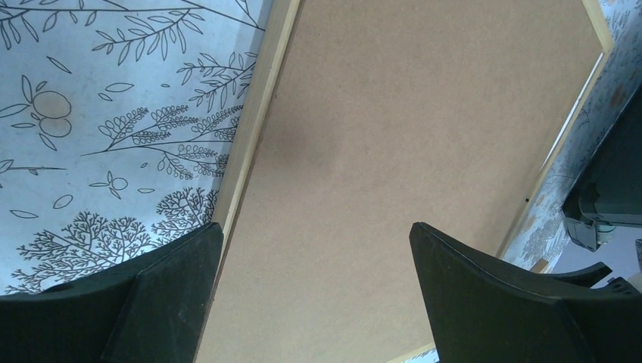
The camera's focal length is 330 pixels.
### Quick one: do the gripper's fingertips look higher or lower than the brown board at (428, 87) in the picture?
Lower.

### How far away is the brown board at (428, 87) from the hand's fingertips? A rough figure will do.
About 13 cm.

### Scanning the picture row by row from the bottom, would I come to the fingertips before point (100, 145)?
Yes.

